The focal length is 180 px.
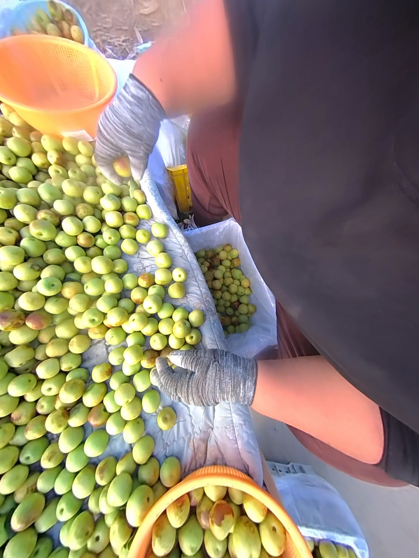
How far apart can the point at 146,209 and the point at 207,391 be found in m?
0.415

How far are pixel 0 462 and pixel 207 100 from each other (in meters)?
0.691

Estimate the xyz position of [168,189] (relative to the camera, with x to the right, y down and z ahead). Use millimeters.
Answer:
(-159, -350, 698)

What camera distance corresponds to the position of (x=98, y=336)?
14.39 inches

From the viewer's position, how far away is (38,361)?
1.178 feet

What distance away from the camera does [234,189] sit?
0.440 metres

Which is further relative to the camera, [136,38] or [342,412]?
[136,38]

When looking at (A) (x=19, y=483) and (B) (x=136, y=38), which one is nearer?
(A) (x=19, y=483)

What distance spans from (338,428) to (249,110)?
35.4 centimetres

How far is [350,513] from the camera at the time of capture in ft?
1.652

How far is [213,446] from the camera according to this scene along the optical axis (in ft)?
1.102

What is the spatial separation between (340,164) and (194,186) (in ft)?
1.362

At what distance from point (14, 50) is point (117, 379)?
2.600ft

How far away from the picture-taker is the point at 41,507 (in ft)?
0.982

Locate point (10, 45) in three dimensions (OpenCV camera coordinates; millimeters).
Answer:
(-463, -546, 415)

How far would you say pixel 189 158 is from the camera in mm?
447

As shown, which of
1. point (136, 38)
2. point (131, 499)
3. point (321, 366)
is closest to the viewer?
point (321, 366)

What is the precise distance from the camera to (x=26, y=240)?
1.142ft

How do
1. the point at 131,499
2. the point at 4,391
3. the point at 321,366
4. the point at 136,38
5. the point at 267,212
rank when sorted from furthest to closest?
1. the point at 136,38
2. the point at 4,391
3. the point at 131,499
4. the point at 321,366
5. the point at 267,212

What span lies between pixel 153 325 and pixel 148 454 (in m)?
0.228

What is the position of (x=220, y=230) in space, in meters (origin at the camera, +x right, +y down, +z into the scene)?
(0.038, -0.168, 0.616)

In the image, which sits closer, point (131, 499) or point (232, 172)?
point (131, 499)

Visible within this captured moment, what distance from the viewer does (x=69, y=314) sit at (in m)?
0.382
